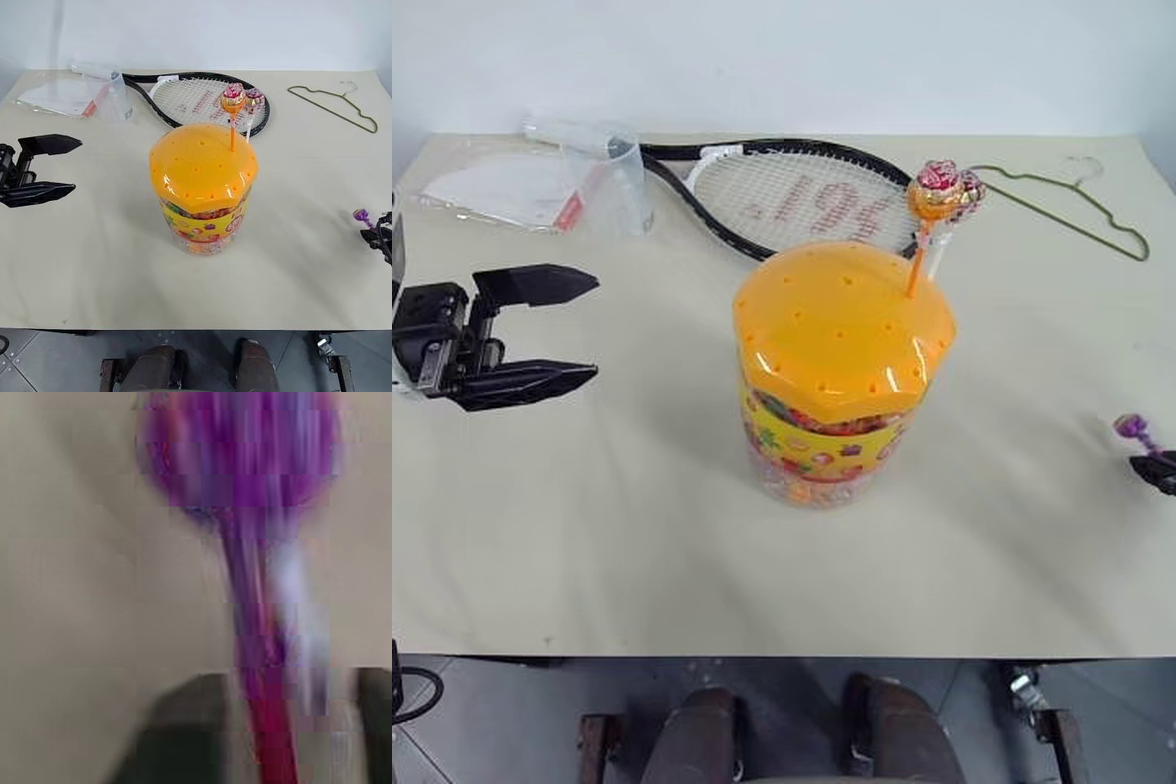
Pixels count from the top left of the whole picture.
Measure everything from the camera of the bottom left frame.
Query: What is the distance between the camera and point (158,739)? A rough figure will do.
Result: Close to 8 cm.
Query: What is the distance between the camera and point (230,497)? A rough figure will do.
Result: Close to 10 cm.
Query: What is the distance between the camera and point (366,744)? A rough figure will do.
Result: Close to 9 cm.
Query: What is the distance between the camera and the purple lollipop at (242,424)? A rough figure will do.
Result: Close to 10 cm.
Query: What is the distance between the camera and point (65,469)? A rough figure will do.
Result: Close to 12 cm.
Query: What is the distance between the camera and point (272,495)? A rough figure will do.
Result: Close to 10 cm.
